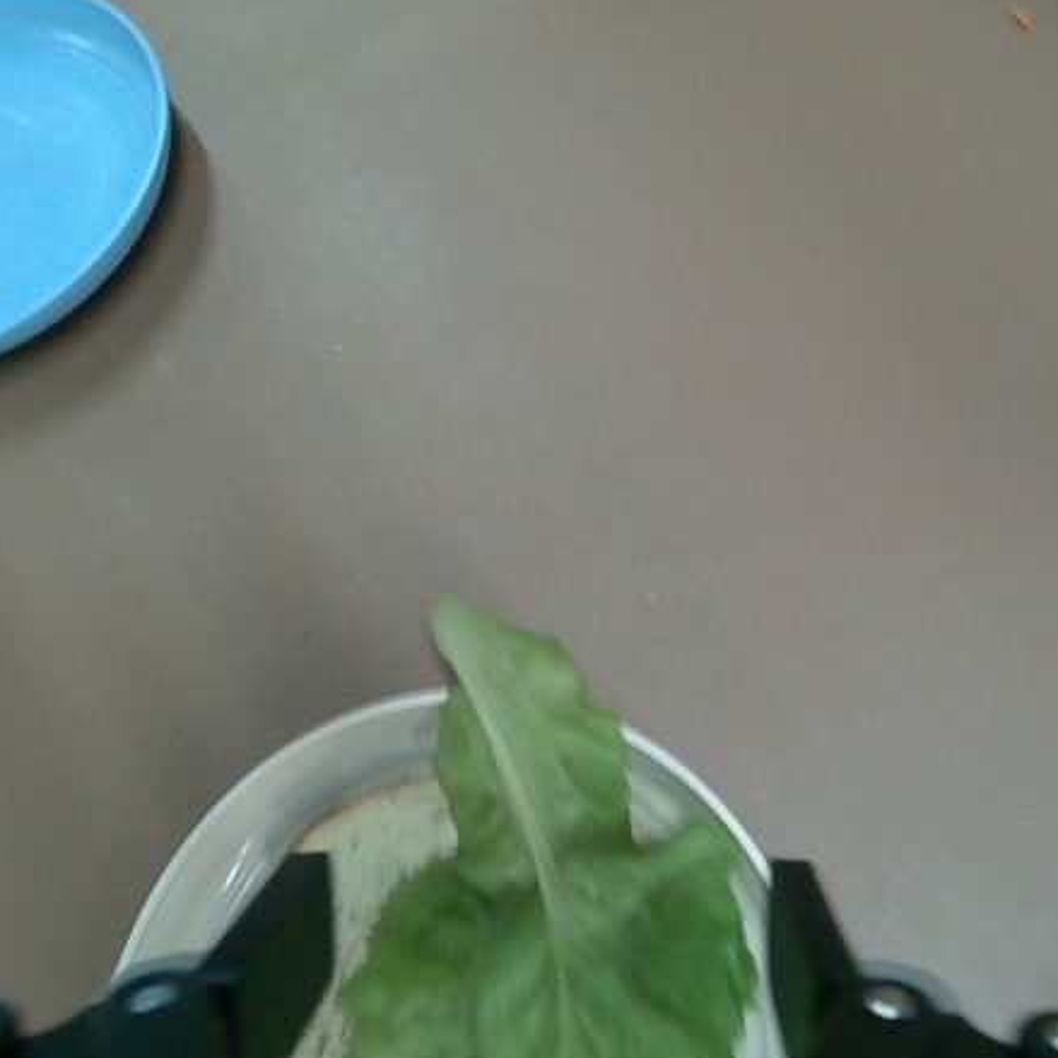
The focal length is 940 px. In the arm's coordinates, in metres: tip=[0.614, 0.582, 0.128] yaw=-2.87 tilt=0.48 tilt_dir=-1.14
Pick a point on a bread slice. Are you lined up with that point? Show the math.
Bread slice: pixel (377, 825)
Going straight down, the gripper lands at: (607, 901)
Gap right in the picture: about -0.070 m
Gap up in the picture: about 0.023 m
Picture right, in the arm's axes = (cos(yaw), sin(yaw)) = (cos(-2.87), sin(-2.87)) = (-0.963, -0.268)
Picture up, in the arm's axes = (-sin(yaw), cos(yaw)) = (0.268, -0.963)
Move = gap right * picture right + gap up * picture up = -0.070 * (-0.963, -0.268) + 0.023 * (0.268, -0.963) = (0.074, -0.003) m
New position = tip + move = (0.614, 0.582) + (0.074, -0.003) = (0.688, 0.579) m
Length of the move = sqrt(0.074^2 + (-0.003)^2) = 0.074 m
Lined up (within 0.02 m)? 0.074 >= 0.02, so no
